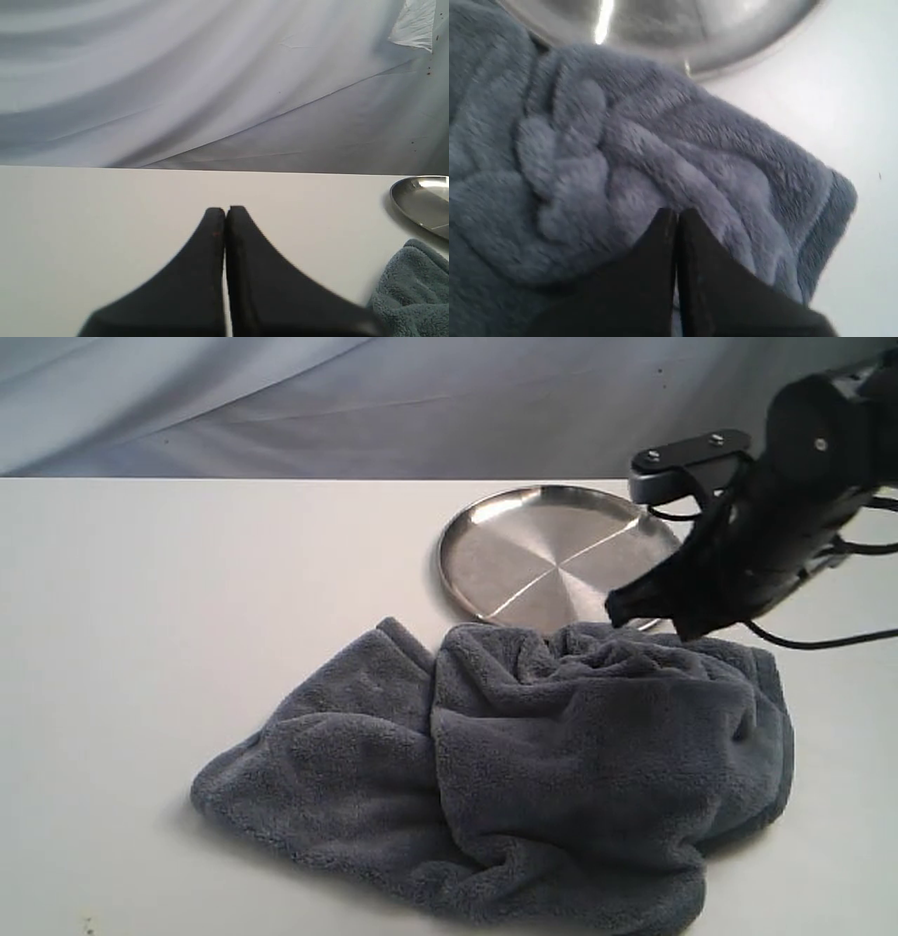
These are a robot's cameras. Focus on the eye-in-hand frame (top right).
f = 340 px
Compare the depth of pixel <790, 48> and the towel at <624, 161>; which is closer to the camera? Answer: the towel at <624, 161>
Compare the depth of pixel <607, 174> and pixel <842, 238>; which is closer to the camera? Answer: pixel <607, 174>
Compare the depth of pixel <895, 38> and pixel <707, 266>; which is closer to the camera? Answer: pixel <707, 266>
Compare the depth of pixel <794, 197> and pixel <507, 303>; which is closer to the camera? Answer: pixel <507, 303>
Is the separation between the plate at <659, 28> and the camera under 400 mm? True or false? Answer: true
